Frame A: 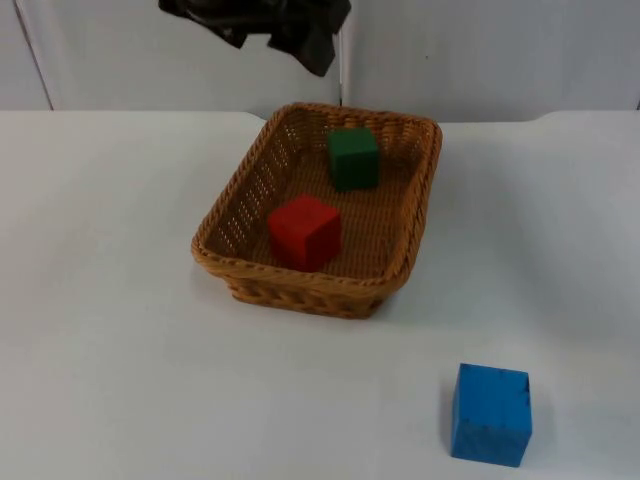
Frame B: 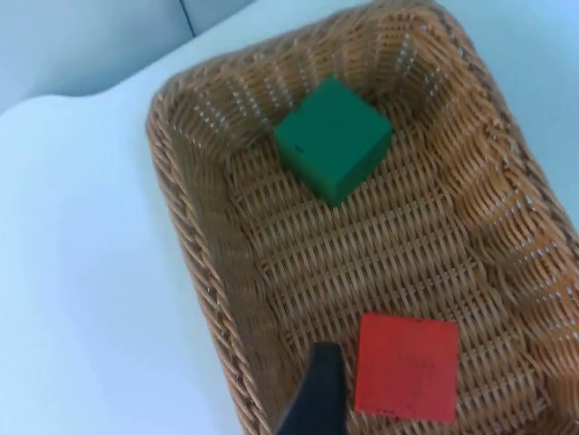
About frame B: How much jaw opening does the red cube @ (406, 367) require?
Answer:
5.0 cm
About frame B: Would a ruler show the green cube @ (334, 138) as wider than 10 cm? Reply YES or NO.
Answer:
NO
